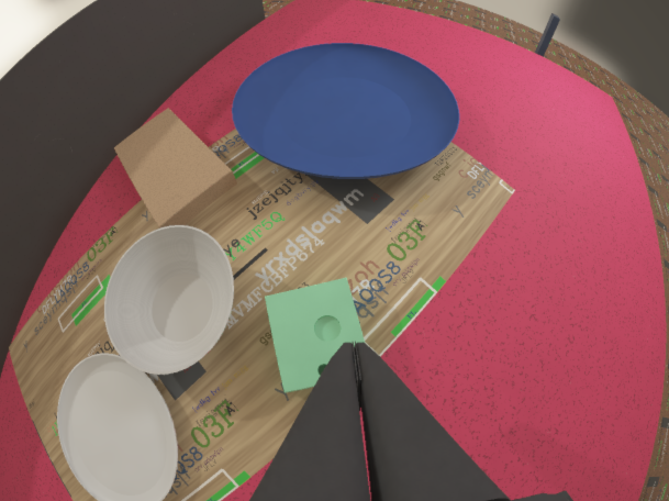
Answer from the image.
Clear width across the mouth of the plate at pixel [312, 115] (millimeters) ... 276
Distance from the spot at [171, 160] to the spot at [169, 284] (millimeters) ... 145
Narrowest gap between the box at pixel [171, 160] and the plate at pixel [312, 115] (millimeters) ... 31
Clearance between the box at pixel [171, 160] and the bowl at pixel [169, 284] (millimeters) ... 21
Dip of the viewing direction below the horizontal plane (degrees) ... 65
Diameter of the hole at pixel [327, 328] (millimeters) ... 20
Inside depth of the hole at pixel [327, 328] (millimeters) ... 4
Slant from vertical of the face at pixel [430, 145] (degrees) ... 61
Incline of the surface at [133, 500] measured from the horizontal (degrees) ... 21
